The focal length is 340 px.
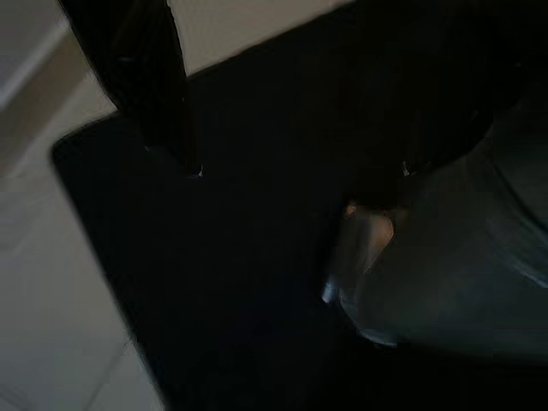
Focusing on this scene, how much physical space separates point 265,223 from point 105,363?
31.7 cm

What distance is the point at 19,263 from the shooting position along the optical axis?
0.53m

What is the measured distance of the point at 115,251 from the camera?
0.52 metres

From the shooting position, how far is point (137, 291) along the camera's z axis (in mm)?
509

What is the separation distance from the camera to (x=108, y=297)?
0.51m

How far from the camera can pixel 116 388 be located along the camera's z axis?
490 mm

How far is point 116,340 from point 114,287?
0.08 m

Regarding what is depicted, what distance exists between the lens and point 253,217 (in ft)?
1.74

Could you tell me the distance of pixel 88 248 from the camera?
52.4 centimetres

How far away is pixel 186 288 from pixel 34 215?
0.28 m

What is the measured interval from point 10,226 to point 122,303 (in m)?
0.23

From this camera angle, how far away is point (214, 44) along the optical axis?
0.60m

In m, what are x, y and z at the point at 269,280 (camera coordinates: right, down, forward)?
(-0.007, 0.104, 0.509)

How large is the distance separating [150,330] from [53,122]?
0.38 metres

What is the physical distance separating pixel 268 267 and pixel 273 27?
0.43 meters

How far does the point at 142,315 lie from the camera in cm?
50.4

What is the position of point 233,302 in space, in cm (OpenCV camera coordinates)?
(-6.1, 13.7, 50.5)

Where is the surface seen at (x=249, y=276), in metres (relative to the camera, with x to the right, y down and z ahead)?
(-0.037, 0.100, 0.511)
